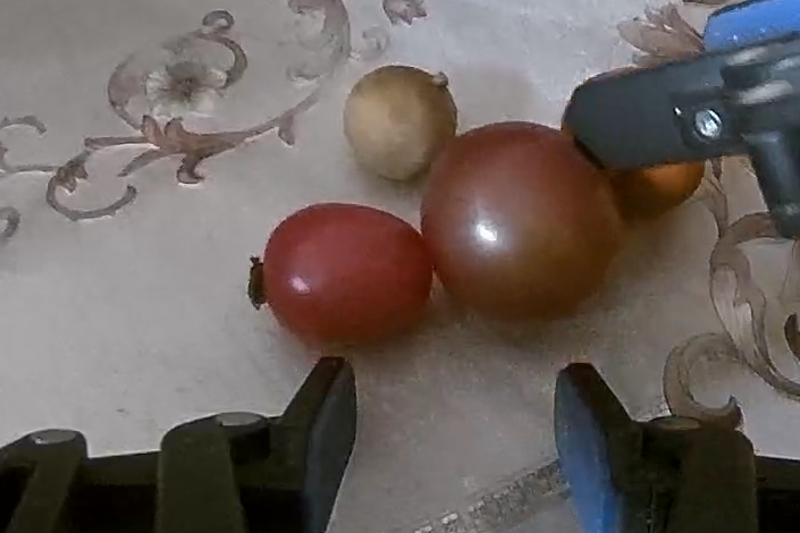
Sweeping across the image from its right edge, which of the red tomato at <343, 275> or the brownish tomato at <519, 218> would the gripper draw level with first?

The brownish tomato

If the arm picks up objects in order from the left of the image to the right, which does it grab first, the red tomato at <343, 275> or the brownish tomato at <519, 218>?

The red tomato

